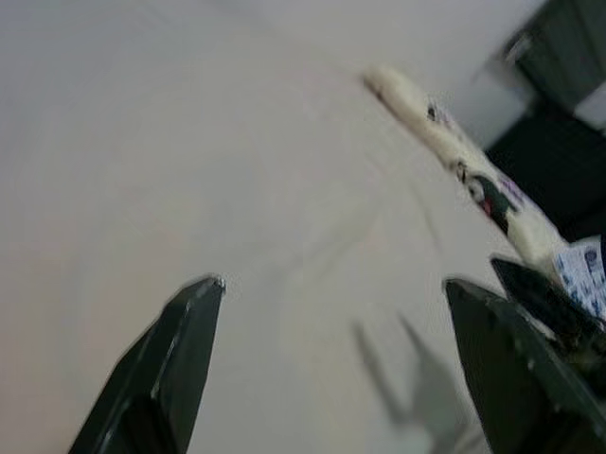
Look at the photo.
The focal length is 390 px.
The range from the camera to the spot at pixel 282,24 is 0.849 meters.
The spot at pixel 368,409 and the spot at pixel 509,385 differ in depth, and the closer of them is the spot at pixel 509,385.
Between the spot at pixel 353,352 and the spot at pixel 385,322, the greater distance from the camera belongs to the spot at pixel 385,322.
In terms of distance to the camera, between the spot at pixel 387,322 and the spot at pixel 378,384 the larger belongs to the spot at pixel 387,322.
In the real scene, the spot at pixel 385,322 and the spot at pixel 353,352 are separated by 0.063 meters, point to point.
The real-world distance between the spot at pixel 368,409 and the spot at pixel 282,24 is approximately 0.825 meters.
